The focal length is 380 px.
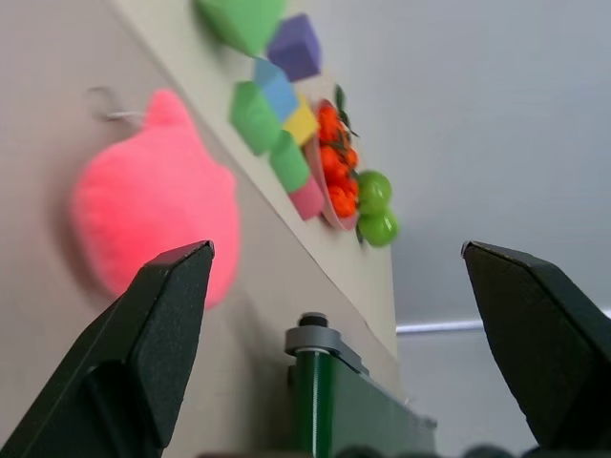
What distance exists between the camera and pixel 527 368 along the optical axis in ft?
0.247

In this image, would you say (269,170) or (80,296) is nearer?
(80,296)

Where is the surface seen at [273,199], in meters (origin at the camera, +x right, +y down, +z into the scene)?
(-0.031, -0.029, 0.360)

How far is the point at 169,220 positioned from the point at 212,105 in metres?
0.151

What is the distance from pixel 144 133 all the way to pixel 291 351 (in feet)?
0.510

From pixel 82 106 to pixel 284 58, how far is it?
255 millimetres

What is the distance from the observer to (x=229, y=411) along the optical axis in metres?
0.239

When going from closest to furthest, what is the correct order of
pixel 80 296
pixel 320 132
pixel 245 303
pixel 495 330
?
pixel 495 330, pixel 80 296, pixel 245 303, pixel 320 132

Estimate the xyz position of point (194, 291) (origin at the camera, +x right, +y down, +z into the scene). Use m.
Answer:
(-0.026, 0.014, 0.089)

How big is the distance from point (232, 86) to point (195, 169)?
0.507ft

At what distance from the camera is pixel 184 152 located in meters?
0.184

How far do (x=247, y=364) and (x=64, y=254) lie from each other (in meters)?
0.157

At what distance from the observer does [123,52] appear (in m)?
0.203

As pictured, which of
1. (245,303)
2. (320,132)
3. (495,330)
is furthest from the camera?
(320,132)

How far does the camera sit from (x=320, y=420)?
8.69 inches

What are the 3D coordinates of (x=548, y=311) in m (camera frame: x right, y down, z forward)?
(0.045, 0.015, 0.069)

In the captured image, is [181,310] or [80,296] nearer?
[181,310]

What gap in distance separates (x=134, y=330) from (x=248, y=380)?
221mm

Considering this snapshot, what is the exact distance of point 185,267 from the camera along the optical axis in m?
0.083

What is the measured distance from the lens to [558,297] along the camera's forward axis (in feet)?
0.225

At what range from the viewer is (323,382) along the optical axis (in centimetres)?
23.1

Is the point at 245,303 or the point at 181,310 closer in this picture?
the point at 181,310

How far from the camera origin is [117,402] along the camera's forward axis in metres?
0.061
